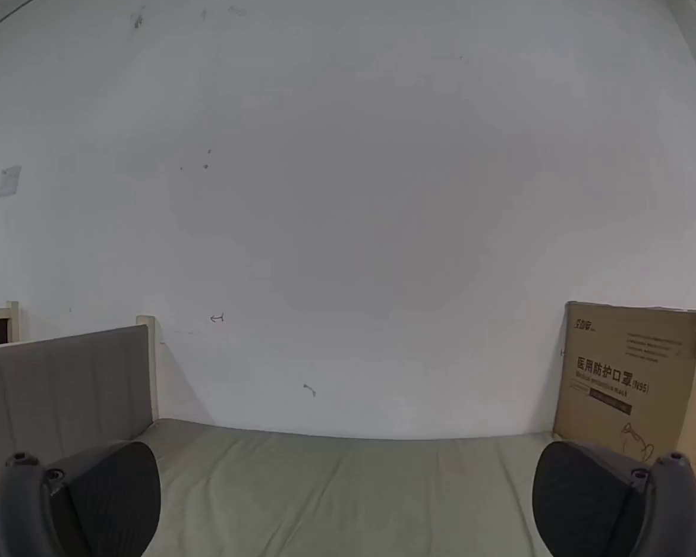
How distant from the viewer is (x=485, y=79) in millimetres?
1115

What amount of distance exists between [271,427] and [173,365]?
426 mm

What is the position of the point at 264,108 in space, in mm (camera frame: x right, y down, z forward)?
(-306, -631, 1129)

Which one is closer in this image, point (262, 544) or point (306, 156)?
point (262, 544)

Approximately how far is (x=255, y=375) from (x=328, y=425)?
303mm

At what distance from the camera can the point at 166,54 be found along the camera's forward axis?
114.8 cm

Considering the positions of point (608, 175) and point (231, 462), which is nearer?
point (231, 462)

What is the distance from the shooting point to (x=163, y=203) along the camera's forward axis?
112.4cm

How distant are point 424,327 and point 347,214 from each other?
45.5 centimetres

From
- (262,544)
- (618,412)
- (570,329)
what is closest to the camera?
(262,544)

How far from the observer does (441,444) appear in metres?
1.012

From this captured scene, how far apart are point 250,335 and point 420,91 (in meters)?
1.072

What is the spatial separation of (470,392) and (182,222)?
1.184m

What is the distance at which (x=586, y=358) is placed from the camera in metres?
0.939

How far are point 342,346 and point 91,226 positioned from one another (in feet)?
3.715

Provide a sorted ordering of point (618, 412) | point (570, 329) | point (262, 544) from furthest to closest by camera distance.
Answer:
point (570, 329), point (618, 412), point (262, 544)

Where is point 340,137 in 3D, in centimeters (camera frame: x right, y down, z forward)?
(-2.4, -49.3, 111.9)

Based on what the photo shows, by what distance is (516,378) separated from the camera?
1079mm

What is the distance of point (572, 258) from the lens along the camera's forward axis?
3.554ft

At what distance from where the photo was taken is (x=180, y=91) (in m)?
1.140

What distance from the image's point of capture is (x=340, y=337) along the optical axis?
3.594 ft

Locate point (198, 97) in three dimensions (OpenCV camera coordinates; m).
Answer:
(-0.588, -0.720, 1.137)

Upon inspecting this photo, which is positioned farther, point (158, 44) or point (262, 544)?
point (158, 44)
